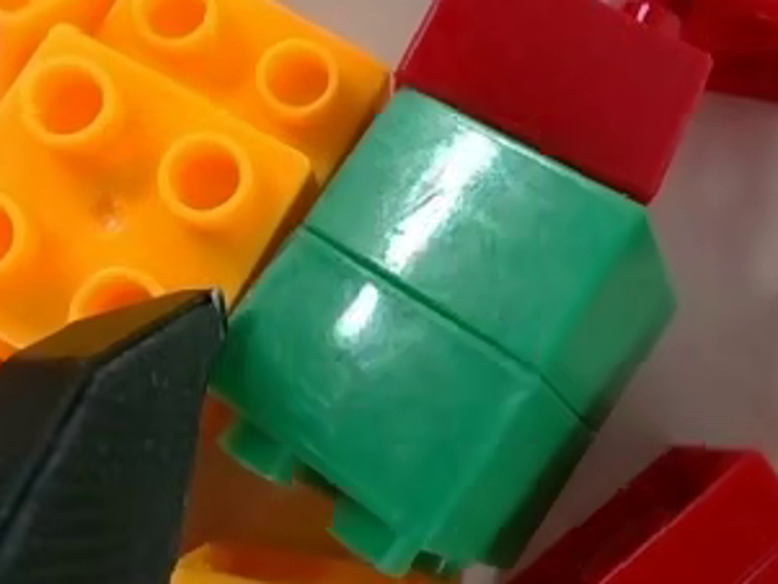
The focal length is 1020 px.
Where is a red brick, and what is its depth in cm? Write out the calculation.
Position in the image: (557, 65)
Endpoints: (436, 0), (686, 118)
Apparent size = sqrt((686 - 436)**2 + (118 - 0)**2) = 276 px
Physical size ~ 2.8 cm
Distance = focal length * physical size / apparent size = 1020 * 2.8 / 276 = 10.3 cm
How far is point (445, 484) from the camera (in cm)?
9.3
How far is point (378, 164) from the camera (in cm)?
10.0
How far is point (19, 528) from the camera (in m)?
0.06
